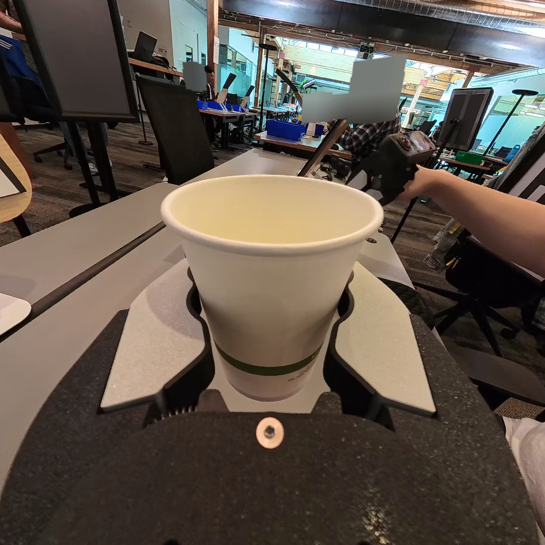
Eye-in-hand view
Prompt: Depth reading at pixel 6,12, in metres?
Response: 2.20 meters

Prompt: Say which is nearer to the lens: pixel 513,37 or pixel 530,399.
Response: pixel 530,399

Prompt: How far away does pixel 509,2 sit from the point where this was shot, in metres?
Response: 3.67 meters

